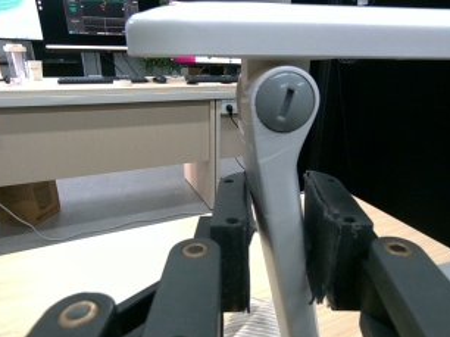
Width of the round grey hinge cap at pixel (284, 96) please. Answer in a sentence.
The round grey hinge cap at pixel (284, 96) has a width of 0.014m.
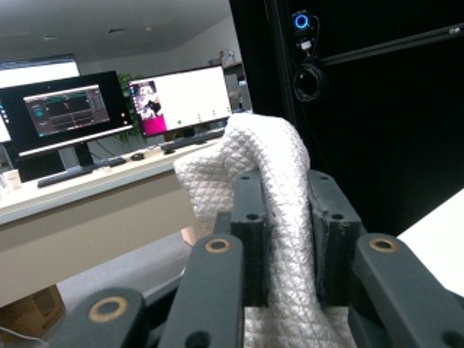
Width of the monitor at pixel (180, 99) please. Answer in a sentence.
The monitor at pixel (180, 99) has a width of 0.346m.
